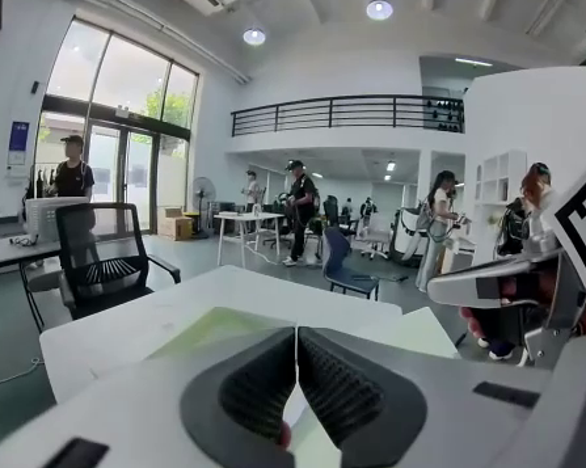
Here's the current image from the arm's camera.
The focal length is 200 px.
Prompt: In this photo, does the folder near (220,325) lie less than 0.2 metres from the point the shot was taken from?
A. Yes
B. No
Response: B

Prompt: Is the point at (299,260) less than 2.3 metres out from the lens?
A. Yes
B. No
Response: B

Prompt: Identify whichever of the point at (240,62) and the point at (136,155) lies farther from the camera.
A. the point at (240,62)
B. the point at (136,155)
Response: A

